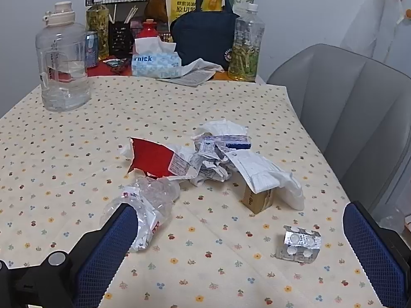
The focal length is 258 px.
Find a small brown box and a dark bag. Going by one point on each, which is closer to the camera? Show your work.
Small brown box: pixel (258, 199), depth ≈ 30.0 cm
Dark bag: pixel (204, 32), depth ≈ 73.5 cm
Compare the depths: 30.0 < 73.5
Closer: small brown box
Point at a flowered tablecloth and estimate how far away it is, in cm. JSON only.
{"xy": [30, 199], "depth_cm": 24.8}
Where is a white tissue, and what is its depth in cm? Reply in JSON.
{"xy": [273, 179], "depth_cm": 28.7}
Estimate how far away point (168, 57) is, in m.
0.664
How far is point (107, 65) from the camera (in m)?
0.748
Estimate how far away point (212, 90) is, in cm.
63.6
